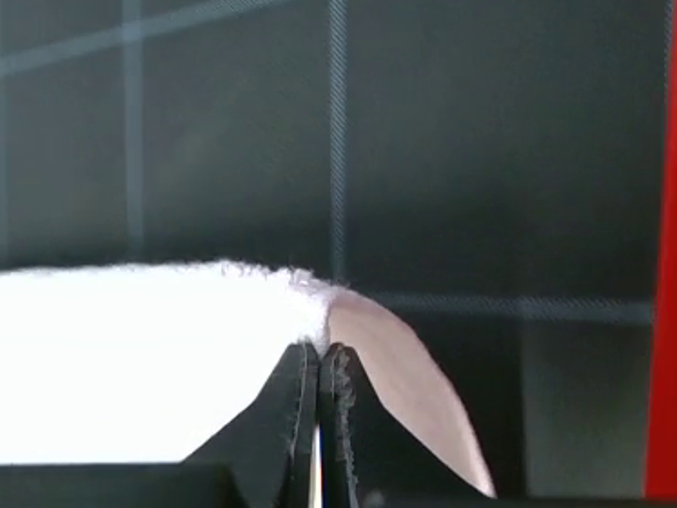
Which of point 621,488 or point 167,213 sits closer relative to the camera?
point 621,488

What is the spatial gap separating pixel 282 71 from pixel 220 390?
11.7cm

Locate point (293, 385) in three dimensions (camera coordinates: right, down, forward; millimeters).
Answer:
(-7, 22, 116)

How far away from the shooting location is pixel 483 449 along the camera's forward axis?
0.696 ft

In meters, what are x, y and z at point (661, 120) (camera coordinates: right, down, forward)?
(0.082, -0.034, 0.181)

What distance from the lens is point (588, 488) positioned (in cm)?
19.4

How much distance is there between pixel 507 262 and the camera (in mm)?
206

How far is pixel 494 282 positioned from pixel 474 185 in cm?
2.9

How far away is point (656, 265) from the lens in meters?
0.183

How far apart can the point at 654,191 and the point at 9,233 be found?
0.302 meters

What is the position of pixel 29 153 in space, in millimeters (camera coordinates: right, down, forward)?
(-149, -49, 343)

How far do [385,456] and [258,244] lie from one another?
0.588 feet

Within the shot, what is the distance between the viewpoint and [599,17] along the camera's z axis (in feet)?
0.621

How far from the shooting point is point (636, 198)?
0.185m

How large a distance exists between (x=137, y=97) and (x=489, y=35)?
0.156m

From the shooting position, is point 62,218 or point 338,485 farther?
point 62,218

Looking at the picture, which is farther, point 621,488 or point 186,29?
point 186,29

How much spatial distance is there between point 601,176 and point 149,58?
18.8 cm

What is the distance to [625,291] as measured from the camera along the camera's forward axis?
18.7 centimetres

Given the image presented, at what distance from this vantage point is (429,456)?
89 millimetres

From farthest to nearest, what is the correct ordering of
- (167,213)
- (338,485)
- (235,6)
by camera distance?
(167,213) > (235,6) > (338,485)

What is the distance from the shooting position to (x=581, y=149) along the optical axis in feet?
0.633

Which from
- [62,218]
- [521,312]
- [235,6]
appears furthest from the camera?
[62,218]
